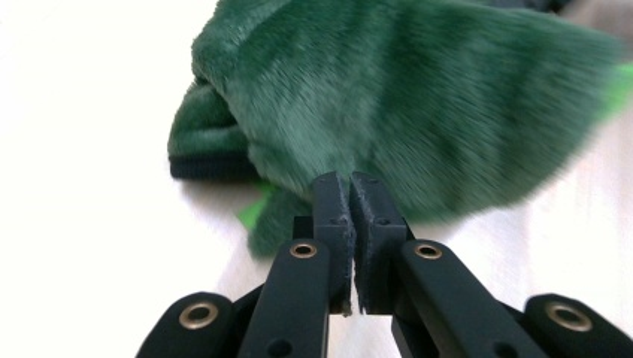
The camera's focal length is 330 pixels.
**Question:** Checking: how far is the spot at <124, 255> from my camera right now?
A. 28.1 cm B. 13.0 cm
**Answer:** B

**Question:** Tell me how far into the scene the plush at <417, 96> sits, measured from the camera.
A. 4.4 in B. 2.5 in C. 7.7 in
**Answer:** A

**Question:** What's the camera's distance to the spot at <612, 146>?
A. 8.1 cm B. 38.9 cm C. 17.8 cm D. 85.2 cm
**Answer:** C

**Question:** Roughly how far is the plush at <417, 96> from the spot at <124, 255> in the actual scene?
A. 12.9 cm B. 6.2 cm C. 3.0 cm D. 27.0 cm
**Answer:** A

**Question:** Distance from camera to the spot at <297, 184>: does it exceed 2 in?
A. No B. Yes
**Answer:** B

